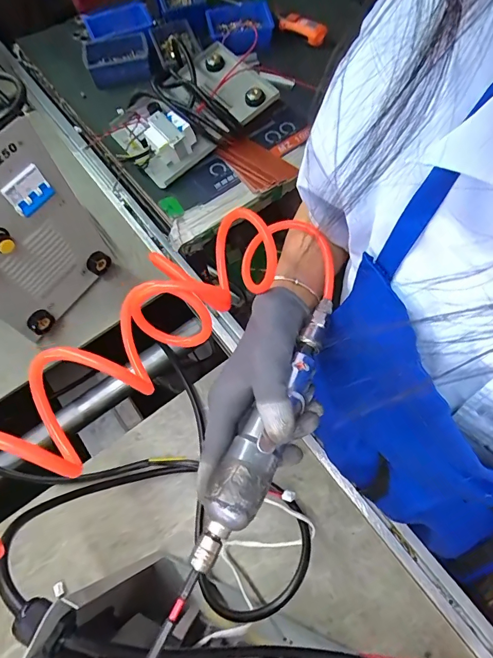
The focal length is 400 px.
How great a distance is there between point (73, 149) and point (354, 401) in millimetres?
790

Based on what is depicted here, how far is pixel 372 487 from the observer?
1.483ft

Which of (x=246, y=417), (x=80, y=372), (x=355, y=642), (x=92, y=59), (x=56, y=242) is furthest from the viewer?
(x=92, y=59)

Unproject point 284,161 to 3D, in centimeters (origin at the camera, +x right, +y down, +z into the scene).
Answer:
(7.7, -34.0, 80.7)

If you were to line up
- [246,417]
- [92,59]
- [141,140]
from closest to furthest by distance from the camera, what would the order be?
[246,417], [141,140], [92,59]

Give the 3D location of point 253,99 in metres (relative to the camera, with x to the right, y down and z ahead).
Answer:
(0.015, -0.455, 0.786)

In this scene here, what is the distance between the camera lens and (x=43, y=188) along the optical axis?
51.9 centimetres

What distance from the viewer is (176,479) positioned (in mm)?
582

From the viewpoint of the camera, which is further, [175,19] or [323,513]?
[175,19]

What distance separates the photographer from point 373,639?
0.498 m

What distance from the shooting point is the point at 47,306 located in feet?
2.122

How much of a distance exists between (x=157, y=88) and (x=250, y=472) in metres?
0.805

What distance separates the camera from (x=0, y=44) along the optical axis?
1.031 meters

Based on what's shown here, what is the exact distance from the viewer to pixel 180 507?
22.50 inches

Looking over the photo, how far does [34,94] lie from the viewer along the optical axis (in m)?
0.995

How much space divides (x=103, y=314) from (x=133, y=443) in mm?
240

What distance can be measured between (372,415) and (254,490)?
16.7 centimetres

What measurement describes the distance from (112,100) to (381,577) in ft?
3.658

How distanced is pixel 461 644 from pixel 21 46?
1.519 meters

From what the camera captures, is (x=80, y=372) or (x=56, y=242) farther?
(x=80, y=372)

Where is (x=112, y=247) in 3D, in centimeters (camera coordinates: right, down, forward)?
(-24.8, -15.1, 73.3)

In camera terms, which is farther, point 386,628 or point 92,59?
point 92,59

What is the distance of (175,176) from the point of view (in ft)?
2.501
